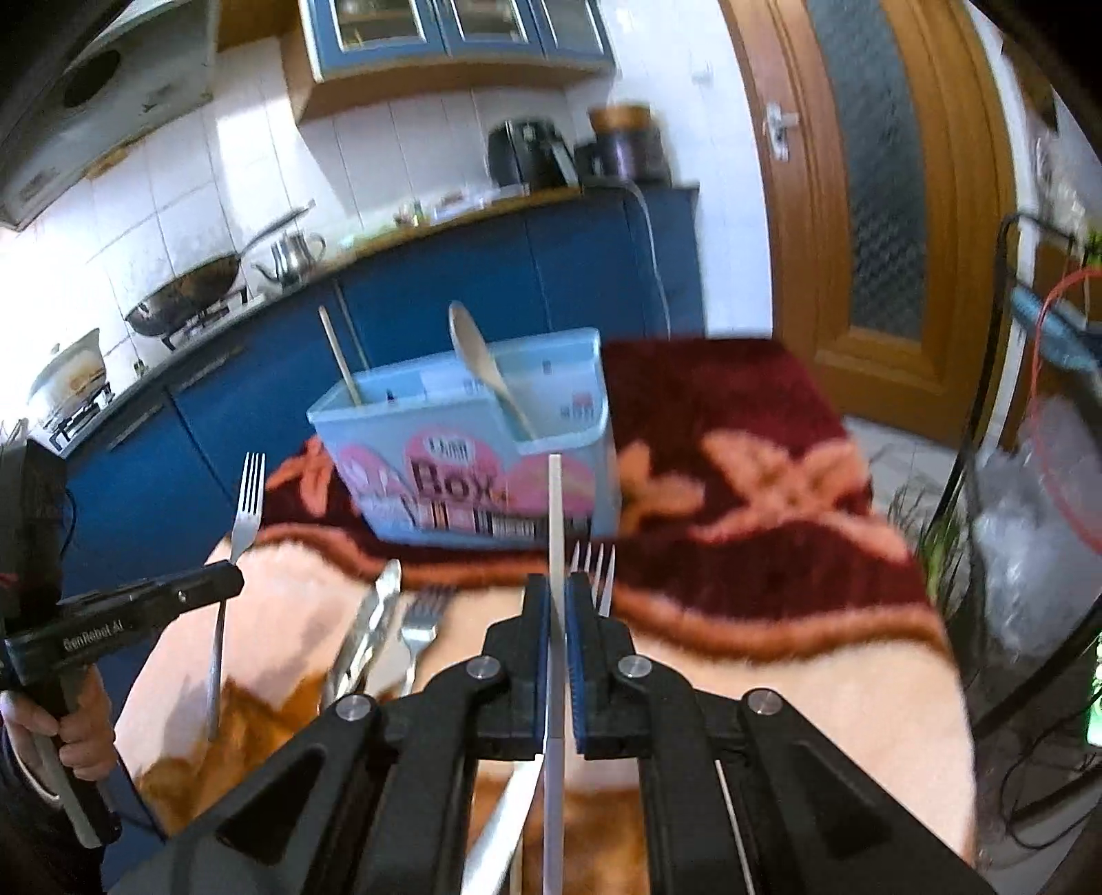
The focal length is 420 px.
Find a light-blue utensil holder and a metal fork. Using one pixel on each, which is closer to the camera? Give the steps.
Light-blue utensil holder: at (434, 461), depth ≈ 23.7 cm
Metal fork: at (250, 498), depth ≈ 19.3 cm
Compare the depths: 19.3 < 23.7
Closer: metal fork
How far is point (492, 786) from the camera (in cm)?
14.7
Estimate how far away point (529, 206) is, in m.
0.833
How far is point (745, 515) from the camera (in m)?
0.261
